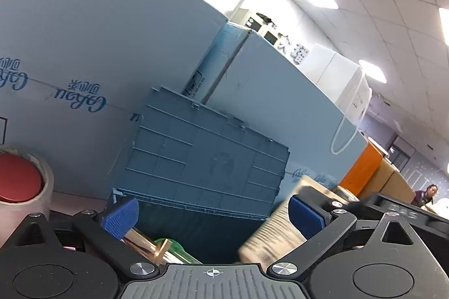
Input: Let me know the depth of the open blue crate. Report lengths in cm.
Output: 24.2 cm
Input: the depth at the red cap? Report lengths in cm.
Output: 15.9 cm
Input: Let's figure out how wide the open blue crate is. Report lengths in cm.
Output: 10.3 cm
Input: I'd like the distance from the camera to the gold tube. Report lengths in cm.
Output: 19.8 cm
